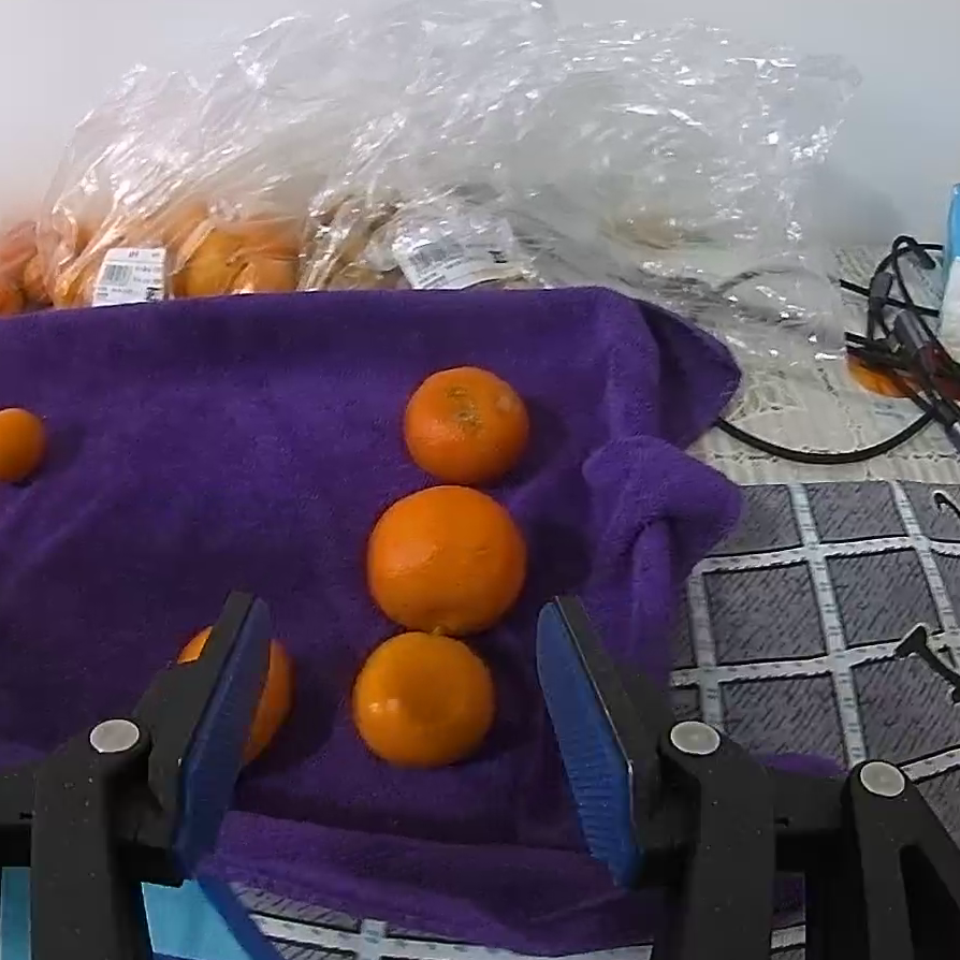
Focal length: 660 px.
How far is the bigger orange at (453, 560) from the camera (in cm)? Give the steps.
Physical size: about 4.2 cm
Opposite edges: (367, 546), (526, 573)
Size in pixels = sqrt((526 - 367)^2 + (573 - 546)^2) = 161 px
Distance from the camera = focal length * physical size / size in pixels = 660 * 4.2 / 161 = 17.2 cm
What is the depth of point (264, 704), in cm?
15.4
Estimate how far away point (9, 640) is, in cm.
19.4
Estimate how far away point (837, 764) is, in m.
0.13
